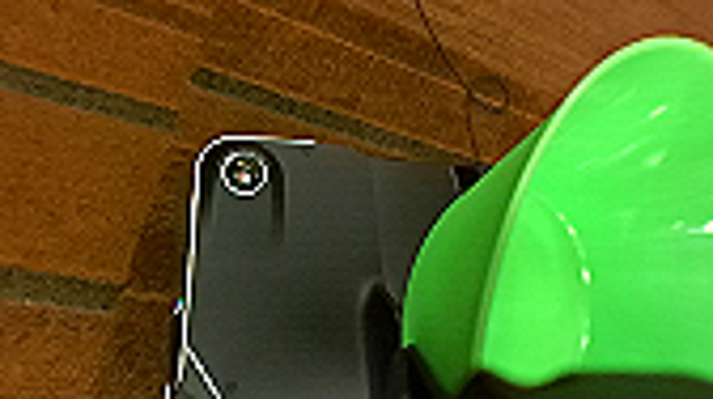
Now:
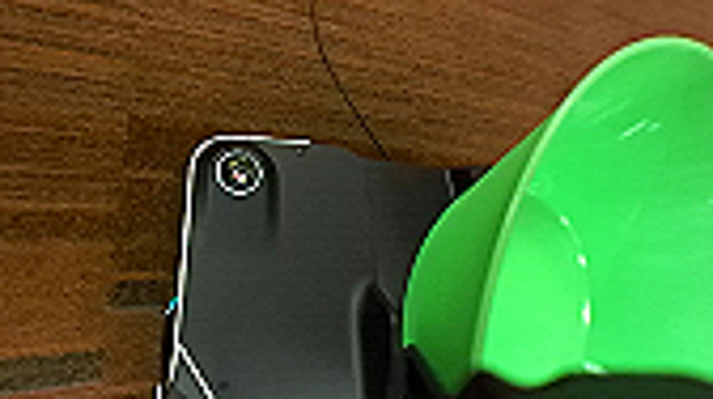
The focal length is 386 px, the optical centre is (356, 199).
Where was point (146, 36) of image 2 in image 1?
out of view
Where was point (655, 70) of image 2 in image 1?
moved
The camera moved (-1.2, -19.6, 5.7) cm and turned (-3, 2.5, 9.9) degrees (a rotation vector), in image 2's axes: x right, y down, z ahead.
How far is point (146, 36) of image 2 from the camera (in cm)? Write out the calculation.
In image 1: out of view, so can't triangulate
Depth: about 73.8 cm
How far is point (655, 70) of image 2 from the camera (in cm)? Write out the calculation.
In image 1: it moved, so can't triangulate
Depth: about 13.6 cm
